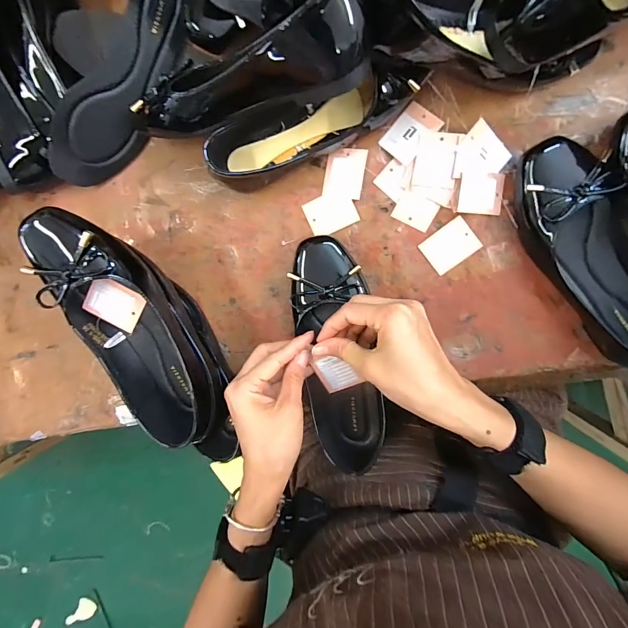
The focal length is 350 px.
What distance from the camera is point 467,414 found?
0.882 ft

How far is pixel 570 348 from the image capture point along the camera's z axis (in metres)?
0.370

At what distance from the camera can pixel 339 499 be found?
36.8 centimetres

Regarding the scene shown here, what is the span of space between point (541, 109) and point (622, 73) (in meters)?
0.074

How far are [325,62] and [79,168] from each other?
277mm

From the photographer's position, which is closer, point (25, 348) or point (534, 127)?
point (534, 127)

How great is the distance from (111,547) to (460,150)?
1808 millimetres

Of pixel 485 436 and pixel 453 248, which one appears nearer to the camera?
pixel 485 436

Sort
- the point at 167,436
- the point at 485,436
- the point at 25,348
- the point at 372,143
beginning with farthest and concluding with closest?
1. the point at 25,348
2. the point at 372,143
3. the point at 167,436
4. the point at 485,436

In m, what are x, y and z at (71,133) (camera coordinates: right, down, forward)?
(-0.245, -0.182, 0.330)

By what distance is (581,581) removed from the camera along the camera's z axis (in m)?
0.225

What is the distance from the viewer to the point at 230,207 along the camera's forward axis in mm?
372

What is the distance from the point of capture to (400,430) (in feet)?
1.291

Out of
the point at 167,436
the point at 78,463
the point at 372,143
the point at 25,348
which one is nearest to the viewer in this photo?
the point at 167,436

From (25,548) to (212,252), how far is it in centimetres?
167.7

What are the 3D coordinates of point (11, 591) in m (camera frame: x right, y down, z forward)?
(-1.189, 1.082, 1.353)

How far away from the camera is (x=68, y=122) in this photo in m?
0.324

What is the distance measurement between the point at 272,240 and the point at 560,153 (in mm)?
278

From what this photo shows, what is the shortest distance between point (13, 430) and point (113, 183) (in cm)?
33.8

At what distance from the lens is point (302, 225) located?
1.212ft

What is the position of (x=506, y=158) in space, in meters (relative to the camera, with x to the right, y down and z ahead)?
(0.186, -0.153, 0.346)

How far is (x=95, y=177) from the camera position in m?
0.365
